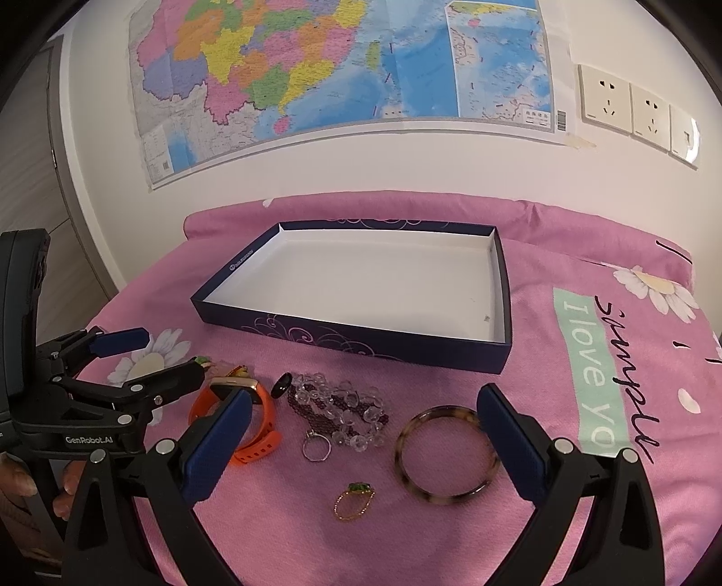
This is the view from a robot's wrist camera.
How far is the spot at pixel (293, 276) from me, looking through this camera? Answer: about 308 millimetres
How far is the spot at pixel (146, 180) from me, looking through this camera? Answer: about 547 millimetres
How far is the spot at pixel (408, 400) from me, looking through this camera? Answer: about 173 millimetres
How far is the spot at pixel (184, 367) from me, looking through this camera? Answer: about 132 millimetres
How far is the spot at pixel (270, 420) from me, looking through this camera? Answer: about 160 millimetres
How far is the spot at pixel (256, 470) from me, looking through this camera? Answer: about 144 millimetres
